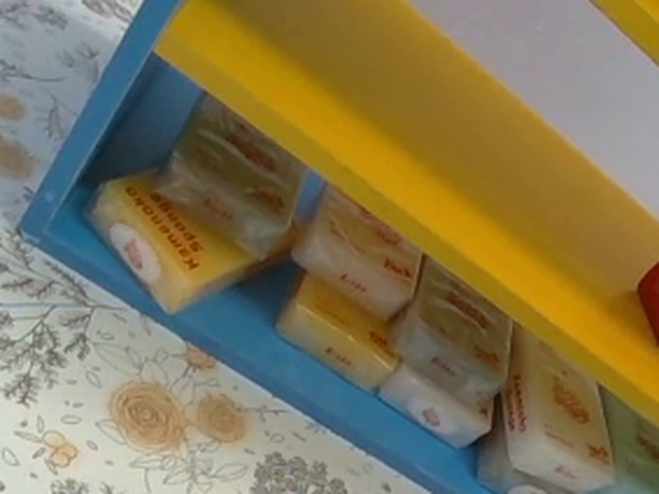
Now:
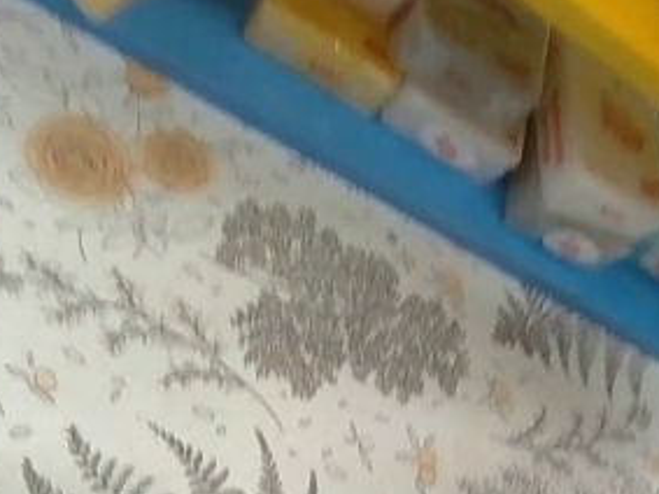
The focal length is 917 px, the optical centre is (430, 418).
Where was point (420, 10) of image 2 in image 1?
[414, 312]
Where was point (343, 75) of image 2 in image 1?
[352, 360]
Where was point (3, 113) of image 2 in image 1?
[95, 378]
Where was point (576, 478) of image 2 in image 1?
out of view
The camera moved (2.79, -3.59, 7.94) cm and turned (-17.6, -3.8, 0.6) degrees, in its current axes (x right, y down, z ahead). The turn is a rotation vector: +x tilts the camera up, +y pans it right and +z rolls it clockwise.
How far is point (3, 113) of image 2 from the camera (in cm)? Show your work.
In image 1: (95, 378)
Lens distortion: small
Without the rotation = (95, 378) rotated by (17.6, 3.8, -0.6) degrees = (142, 90)
Disparity in x = 142 − 3 = 139 px
Pixels from centre = 142 − 430 = -288 px
Depth = (focal length × move right − pixels from centre × move ahead) ÷ disparity = (917 × 2.79 − (-288) × 7.94) ÷ 139 = (2558.43 − (-2286.72)) ÷ 139 = 4845.15 ÷ 139 = 34.9 cm
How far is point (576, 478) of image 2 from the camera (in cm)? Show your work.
In image 1: out of view, so can't triangulate
Depth ≈ 45.8 cm
